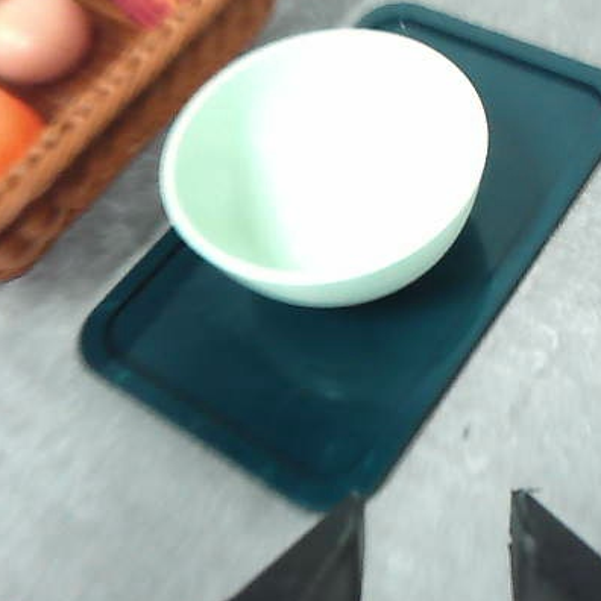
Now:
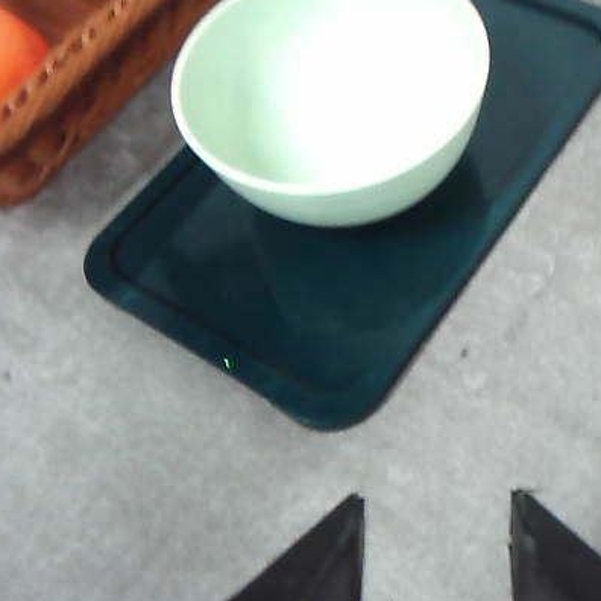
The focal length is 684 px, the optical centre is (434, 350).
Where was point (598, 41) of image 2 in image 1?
[600, 105]
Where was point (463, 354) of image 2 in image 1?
[465, 434]
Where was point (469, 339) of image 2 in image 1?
[471, 418]
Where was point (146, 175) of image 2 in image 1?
[142, 247]
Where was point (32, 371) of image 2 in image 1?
[25, 454]
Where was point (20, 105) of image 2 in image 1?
[12, 187]
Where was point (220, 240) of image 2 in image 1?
[217, 315]
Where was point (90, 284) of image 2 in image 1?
[83, 362]
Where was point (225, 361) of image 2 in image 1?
[220, 445]
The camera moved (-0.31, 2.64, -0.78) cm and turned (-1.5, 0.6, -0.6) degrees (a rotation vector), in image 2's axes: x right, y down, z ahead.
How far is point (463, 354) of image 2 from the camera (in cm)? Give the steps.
Match in image 1: (465, 434)
Lens distortion: small
Corrected for the turn = (465, 434) rotated by (1.5, -0.6, 0.6) degrees = (457, 416)
Shift in y = 416 − 354 = 62 px
Pixels from centre = 416 − 350 = 66 px
Depth = (focal length × move down − pixels from centre × move ahead) ÷ shift = (684 × 2.64 − 66 × (-0.78)) ÷ 62 = (1805.76 − (-51.48)) ÷ 62 = 1857.24 ÷ 62 = 30.0 cm
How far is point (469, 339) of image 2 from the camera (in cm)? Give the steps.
Match in image 1: (471, 418)
Lens distortion: small
Corrected for the turn = (471, 418) rotated by (1.5, -0.6, 0.6) degrees = (463, 400)
Shift in y = 400 − 339 = 61 px
Pixels from centre = 400 − 350 = 50 px
Depth = (focal length × move down − pixels from centre × move ahead) ÷ shift = (684 × 2.64 − 50 × (-0.78)) ÷ 61 = (1805.76 − (-39)) ÷ 61 = 1844.76 ÷ 61 = 30.2 cm
